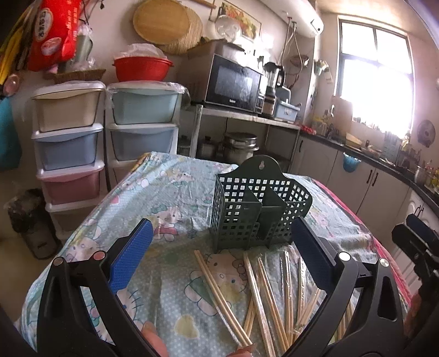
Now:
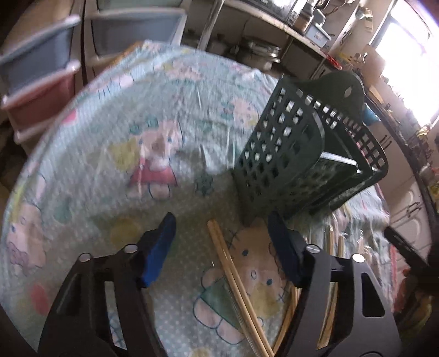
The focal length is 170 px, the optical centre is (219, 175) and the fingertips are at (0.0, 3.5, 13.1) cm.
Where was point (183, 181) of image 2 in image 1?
[181, 233]
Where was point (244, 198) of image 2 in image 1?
[214, 241]
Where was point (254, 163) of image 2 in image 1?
[214, 219]
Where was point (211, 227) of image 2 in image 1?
[196, 253]
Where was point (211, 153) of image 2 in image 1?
[197, 220]
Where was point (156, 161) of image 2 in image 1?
[167, 224]
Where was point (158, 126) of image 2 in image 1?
[167, 209]
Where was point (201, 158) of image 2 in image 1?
[191, 223]
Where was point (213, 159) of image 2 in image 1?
[198, 223]
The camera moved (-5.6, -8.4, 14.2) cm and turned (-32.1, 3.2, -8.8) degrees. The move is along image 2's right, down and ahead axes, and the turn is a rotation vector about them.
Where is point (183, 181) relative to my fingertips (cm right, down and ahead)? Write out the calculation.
Same point in image 1: (181, 233)
Lens distortion: too large to triangulate
Depth ~ 16.5 cm
Right of the camera = (x - centre x) * depth / focal length = (183 - 219) * 16.5 / 170 = -3.5 cm
Down from the camera = (y - centre y) * depth / focal length = (181 - 175) * 16.5 / 170 = 0.6 cm
From the fingertips = (right, down, depth) - fingertips = (-3.5, 0.6, 16.5) - (0.0, 3.5, 13.1) = (-3.5, -2.9, 3.4) cm
Between the fingers? no
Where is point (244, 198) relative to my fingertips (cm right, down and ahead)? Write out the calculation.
Same point in image 1: (214, 241)
Lens distortion: small
Corrected for the turn = (214, 241) rotated by (32.1, -3.2, 8.8) degrees = (202, 141)
Disparity in y = 141 - 198 = -57 px
Pixels from centre = 141 - 175 = -34 px
Depth = (focal length * move down - pixels from centre * move ahead) / disparity = (170 * (-8.4) - (-34) * 14.2) / (-57) = (-1428 - (-482.8)) / (-57) = -945.2 / (-57) = 16.6 cm
Right of the camera = (x - centre x) * depth / focal length = (244 - 219) * 16.6 / 170 = 2.4 cm
Down from the camera = (y - centre y) * depth / focal length = (198 - 175) * 16.6 / 170 = 2.2 cm
From the fingertips = (right, down, depth) - fingertips = (2.4, 2.2, 16.6) - (0.0, 3.5, 13.1) = (2.4, -1.3, 3.5) cm
Between the fingers? no
